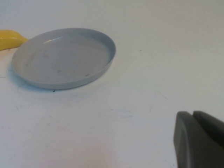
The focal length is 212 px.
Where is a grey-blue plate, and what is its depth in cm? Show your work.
Pixel: (63, 58)
Edges: (11, 68), (115, 50)
Apparent size = √((115 − 11)² + (68 − 50)²) = 106 px
Physical size ≈ 19.3 cm
Depth = focal length × physical size / apparent size = 212 × 19.3 / 106 = 38.6 cm
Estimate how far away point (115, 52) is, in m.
0.412
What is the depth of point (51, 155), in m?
0.264
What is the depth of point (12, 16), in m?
0.594
